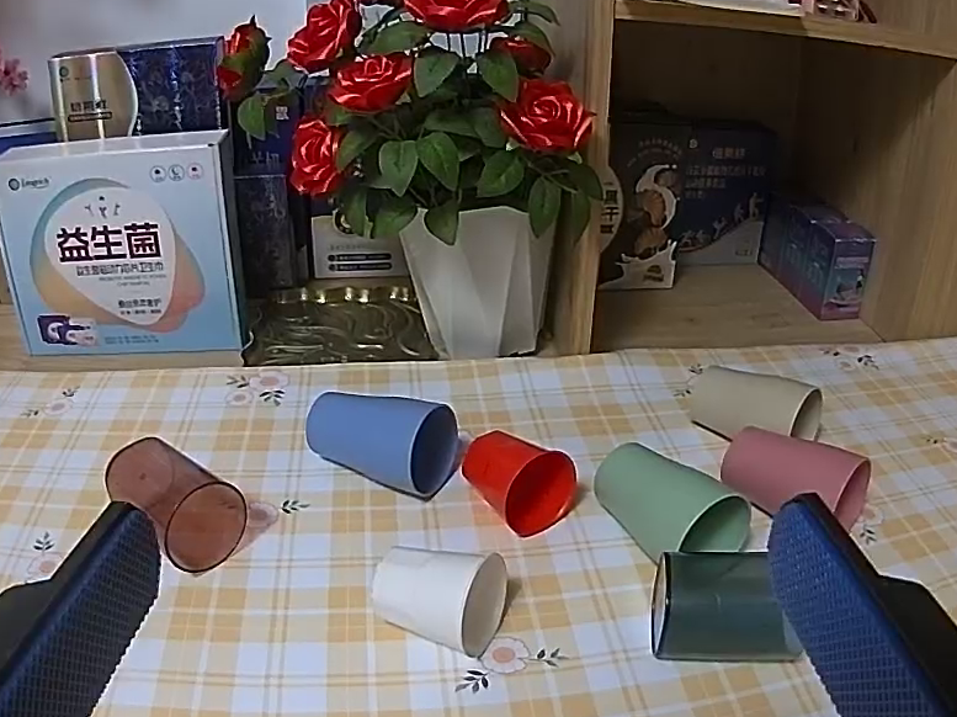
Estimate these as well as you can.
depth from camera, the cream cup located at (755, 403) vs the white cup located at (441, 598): farther
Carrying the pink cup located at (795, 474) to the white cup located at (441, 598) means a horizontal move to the left in the frame.
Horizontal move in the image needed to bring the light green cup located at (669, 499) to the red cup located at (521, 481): left.
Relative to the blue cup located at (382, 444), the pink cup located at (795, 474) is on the right in the image.
